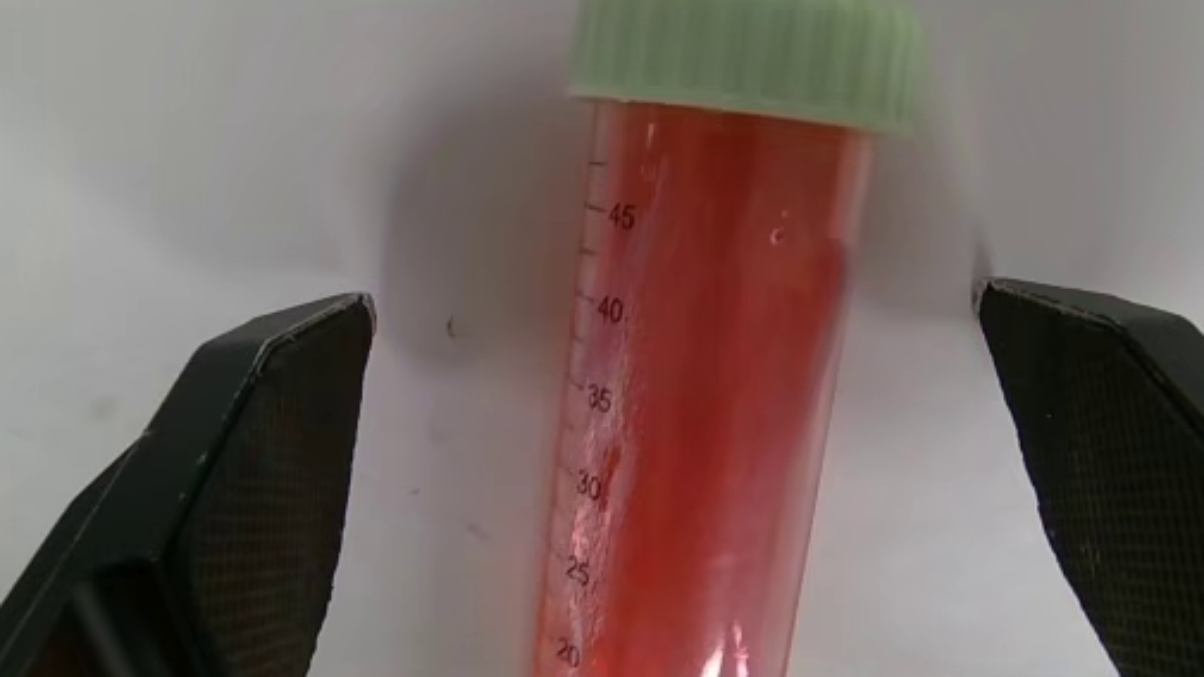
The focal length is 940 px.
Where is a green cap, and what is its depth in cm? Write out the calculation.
Pixel: (754, 44)
Endpoints: (580, 25), (921, 64)
Span in the image = √((921 − 580)² + (64 − 25)²) = 343 px
Physical span ≈ 3.6 cm
Distance from the camera = focal length × physical span / span in the image = 940 × 3.6 / 343 = 9.9 cm
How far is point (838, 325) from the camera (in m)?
0.10
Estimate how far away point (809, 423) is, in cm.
9.8
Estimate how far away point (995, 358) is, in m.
0.10
